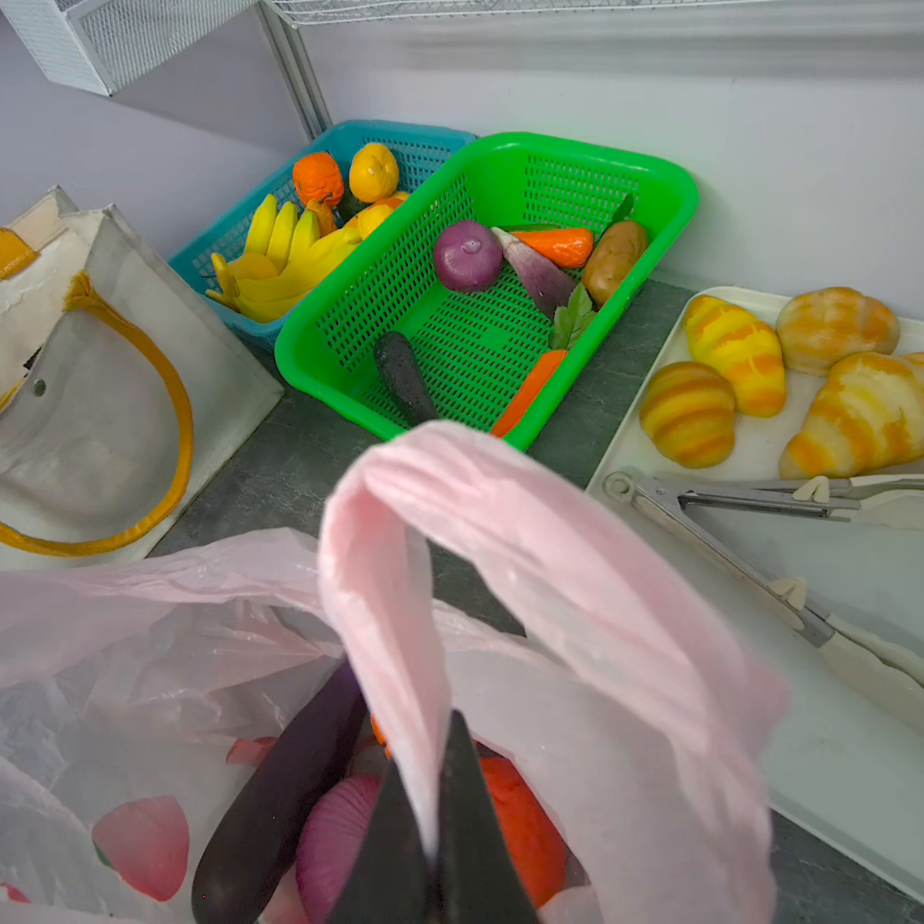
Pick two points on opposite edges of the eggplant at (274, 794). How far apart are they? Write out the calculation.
True size ≈ 3.9 cm
Edge pixels: (249, 779), (308, 814)
Size in pixels = sqrt((308 - 249)^2 + (814 - 779)^2) = 69 px
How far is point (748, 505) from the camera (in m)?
0.367
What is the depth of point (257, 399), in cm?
57.5
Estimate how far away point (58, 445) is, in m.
0.382
